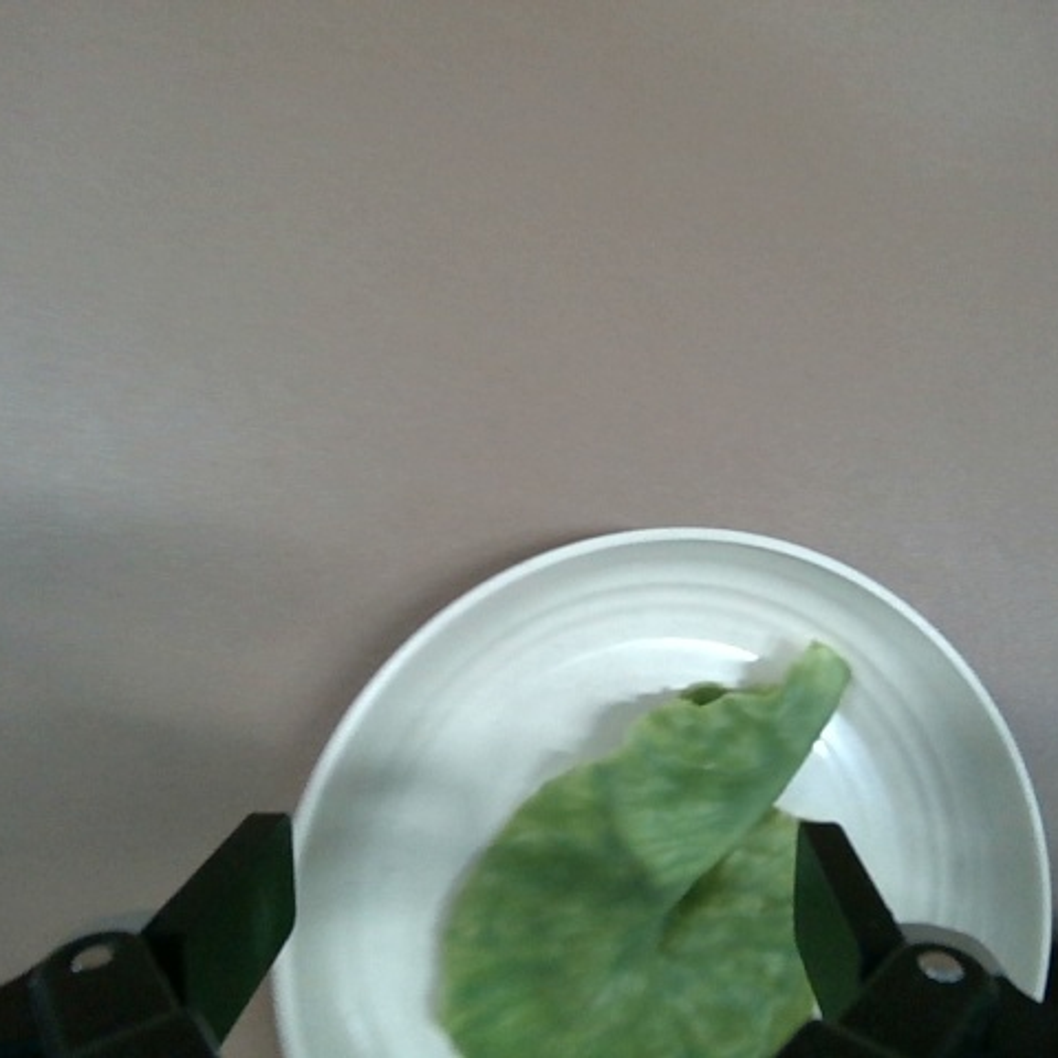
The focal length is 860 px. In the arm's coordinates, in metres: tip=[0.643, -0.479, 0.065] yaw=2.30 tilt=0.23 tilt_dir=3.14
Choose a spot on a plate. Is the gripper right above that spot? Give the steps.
Plate: pixel (463, 706)
Where the gripper would land: (526, 794)
Offset right in the picture ≈ -0.016 m
Offset up in the picture ≈ 0.024 m
Picture right, in the arm's axes = (cos(yaw), sin(yaw)) = (cos(2.30), sin(2.30)) = (-0.666, 0.746)
Picture up, in the arm's axes = (-sin(yaw), cos(yaw)) = (-0.746, -0.666)
Move = offset right × picture right + offset up × picture up = -0.016 × (-0.666, 0.746) + 0.024 × (-0.746, -0.666) = (-0.007, -0.028) m
Goal = tip + move = (0.643, -0.479) + (-0.007, -0.028) = (0.636, -0.507) m
Distance to move = √((-0.007)² + (-0.028)²) = 0.029 m
Lined up (within 0.02 m)? 0.029 ≥ 0.02, so no
